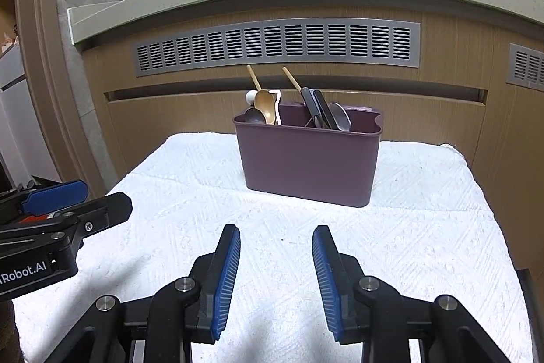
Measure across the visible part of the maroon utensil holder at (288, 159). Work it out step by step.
Physical size: about 17.6 cm
Opposite edges: (239, 148), (376, 158)
Apparent size = sqrt((376 - 239)^2 + (158 - 148)^2) = 137 px
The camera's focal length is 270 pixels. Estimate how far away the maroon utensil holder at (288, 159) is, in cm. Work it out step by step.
Depth = focal length * physical size / apparent size = 270 * 17.6 / 137 = 34.7 cm
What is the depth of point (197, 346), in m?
0.19
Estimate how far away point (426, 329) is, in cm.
6.1
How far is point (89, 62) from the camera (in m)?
0.56
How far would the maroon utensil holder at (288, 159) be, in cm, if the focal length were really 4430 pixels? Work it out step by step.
Depth = focal length * physical size / apparent size = 4430 * 17.6 / 137 = 569.1 cm
